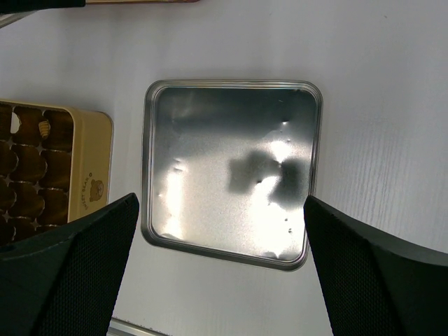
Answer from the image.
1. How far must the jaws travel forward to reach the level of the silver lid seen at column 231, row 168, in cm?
10.4 cm
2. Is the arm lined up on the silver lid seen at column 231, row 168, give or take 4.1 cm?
no
